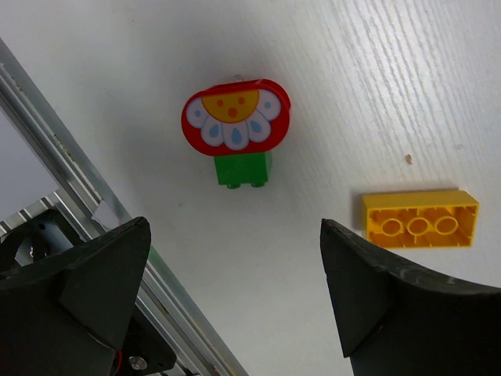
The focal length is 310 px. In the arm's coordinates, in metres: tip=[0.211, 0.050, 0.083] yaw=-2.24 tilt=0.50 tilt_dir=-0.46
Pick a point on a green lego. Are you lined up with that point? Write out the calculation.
Green lego: pixel (237, 170)
Spot straight below the gripper: (245, 189)
Error right in the picture: about -0.004 m
Error up in the picture: about 0.012 m
Picture right, in the arm's axes = (cos(yaw), sin(yaw)) = (cos(-2.24), sin(-2.24)) = (-0.620, -0.784)
Picture up, in the arm's axes = (-sin(yaw), cos(yaw)) = (0.784, -0.620)
Move = error right * picture right + error up * picture up = -0.004 * (-0.620, -0.784) + 0.012 * (0.784, -0.620) = (0.012, -0.004) m
Target = tip + move = (0.211, 0.050) + (0.012, -0.004) = (0.223, 0.046) m
Distance to move = sqrt(0.012^2 + (-0.004)^2) = 0.013 m
Lined up (within 0.02 m)? 0.013 < 0.02, so yes
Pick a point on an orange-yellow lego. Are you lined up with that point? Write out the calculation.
Orange-yellow lego: pixel (416, 219)
Spot straight below the gripper: (245, 189)
Error right in the picture: about 0.110 m
Error up in the picture: about -0.019 m
Picture right, in the arm's axes = (cos(yaw), sin(yaw)) = (cos(-2.24), sin(-2.24)) = (-0.620, -0.784)
Picture up, in the arm's axes = (-sin(yaw), cos(yaw)) = (0.784, -0.620)
Move = error right * picture right + error up * picture up = 0.110 * (-0.620, -0.784) + (-0.019) * (0.784, -0.620) = (-0.083, -0.074) m
Target = tip + move = (0.211, 0.050) + (-0.083, -0.074) = (0.128, -0.024) m
Distance to move = sqrt((-0.083)^2 + (-0.074)^2) = 0.111 m
Lined up (within 0.02 m)? 0.111 >= 0.02, so no
